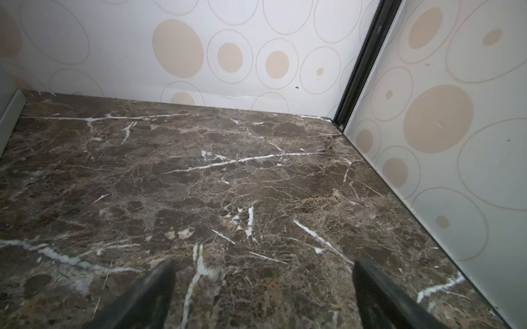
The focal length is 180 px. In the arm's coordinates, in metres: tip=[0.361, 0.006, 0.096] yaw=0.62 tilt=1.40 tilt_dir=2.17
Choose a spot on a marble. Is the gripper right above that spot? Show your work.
Marble: pixel (247, 194)
Where the gripper would land: (246, 325)
Error right in the picture ≈ -0.007 m
Error up in the picture ≈ 0.130 m
Picture right, in the arm's axes = (cos(yaw), sin(yaw)) = (cos(0.62), sin(0.62)) = (0.814, 0.581)
Picture up, in the arm's axes = (-sin(yaw), cos(yaw)) = (-0.581, 0.814)
Move = error right · picture right + error up · picture up = -0.007 · (0.814, 0.581) + 0.130 · (-0.581, 0.814) = (-0.081, 0.102) m
New position = tip + move = (0.361, 0.006) + (-0.081, 0.102) = (0.280, 0.108) m
Distance to move = √((-0.081)² + 0.102²) = 0.130 m
Lined up (within 0.02 m)? 0.130 ≥ 0.02, so no
